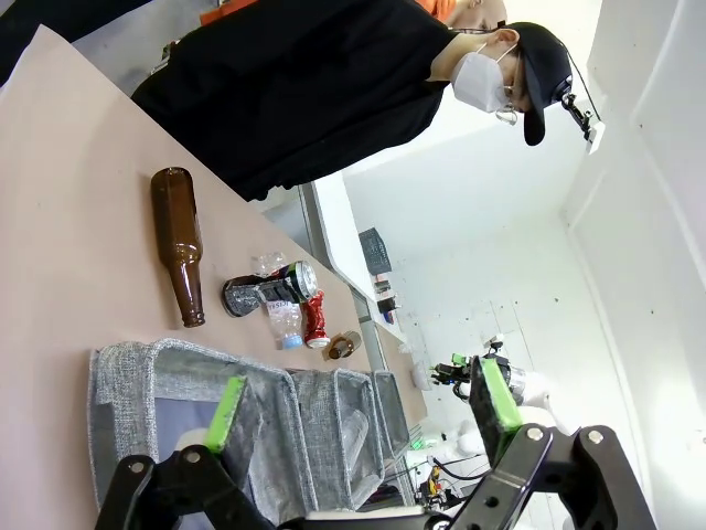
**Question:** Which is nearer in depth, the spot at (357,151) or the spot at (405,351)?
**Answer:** the spot at (357,151)

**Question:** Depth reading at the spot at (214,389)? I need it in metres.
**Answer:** approximately 0.442 meters

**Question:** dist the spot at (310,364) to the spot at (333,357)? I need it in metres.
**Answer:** approximately 0.147 meters

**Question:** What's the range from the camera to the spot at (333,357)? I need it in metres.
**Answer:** approximately 0.932 meters

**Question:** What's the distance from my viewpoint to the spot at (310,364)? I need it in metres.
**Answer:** approximately 0.792 meters

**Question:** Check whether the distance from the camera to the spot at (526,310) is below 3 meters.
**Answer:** no

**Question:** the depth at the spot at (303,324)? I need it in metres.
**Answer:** approximately 0.838 meters

